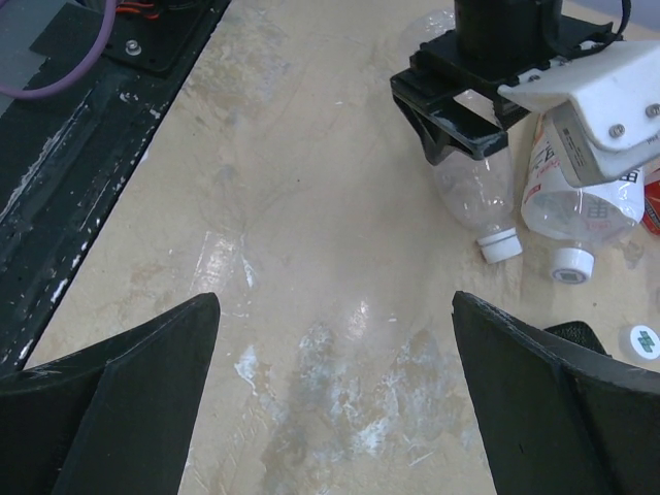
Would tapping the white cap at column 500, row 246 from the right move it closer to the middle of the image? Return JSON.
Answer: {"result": "yes"}
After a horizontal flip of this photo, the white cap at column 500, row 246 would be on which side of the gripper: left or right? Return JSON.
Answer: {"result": "left"}
